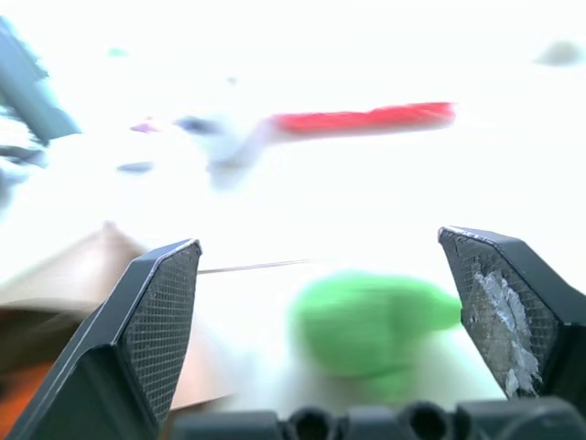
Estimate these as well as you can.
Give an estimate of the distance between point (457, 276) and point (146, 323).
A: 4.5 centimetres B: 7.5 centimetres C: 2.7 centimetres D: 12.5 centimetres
B
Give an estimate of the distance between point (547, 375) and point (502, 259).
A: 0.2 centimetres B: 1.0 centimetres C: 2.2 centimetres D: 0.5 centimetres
C
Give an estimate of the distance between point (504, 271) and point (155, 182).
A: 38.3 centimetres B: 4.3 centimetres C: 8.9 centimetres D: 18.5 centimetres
A
